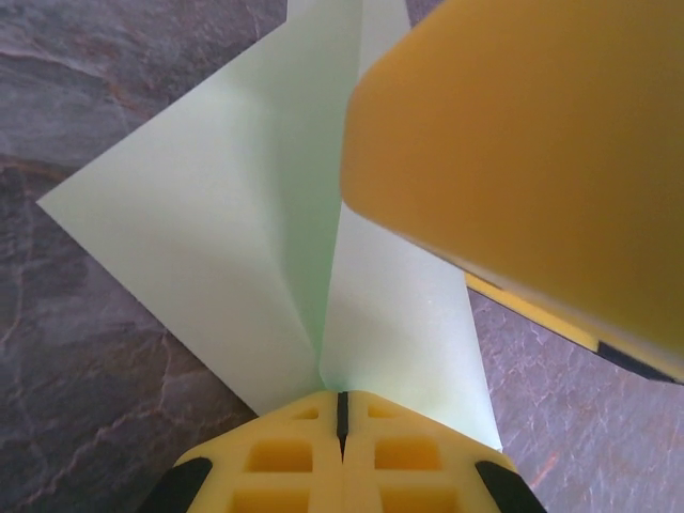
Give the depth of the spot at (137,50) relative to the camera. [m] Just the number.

0.072

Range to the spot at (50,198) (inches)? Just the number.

2.6

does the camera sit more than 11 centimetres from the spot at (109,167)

no

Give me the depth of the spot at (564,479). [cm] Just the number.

19.5

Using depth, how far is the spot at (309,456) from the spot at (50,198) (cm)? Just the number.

5.9

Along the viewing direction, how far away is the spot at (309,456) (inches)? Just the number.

2.8

